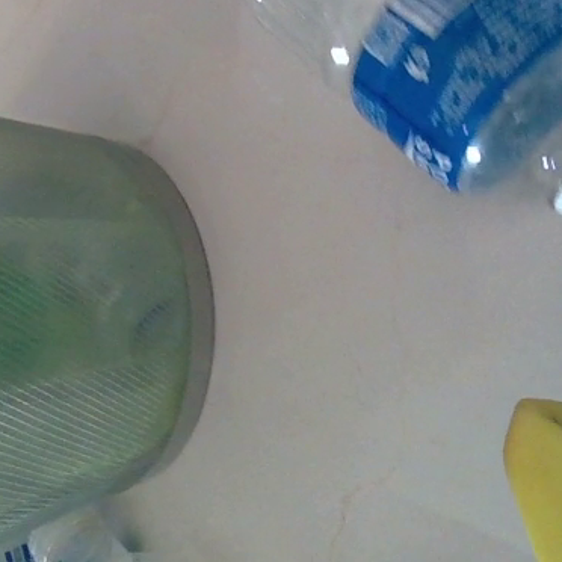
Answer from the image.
What's the approach-axis offset to the blue-labelled bottle at (496, 79) from the fingertips?
Approximately 8.1 cm.
What's the left-right separation from the fingertips to the blue-labelled bottle at (496, 79)?
7.2 cm right.
Which direction, up or down in its own view, must the hand go to point right at the blue-labelled bottle at (496, 79)?
Up.
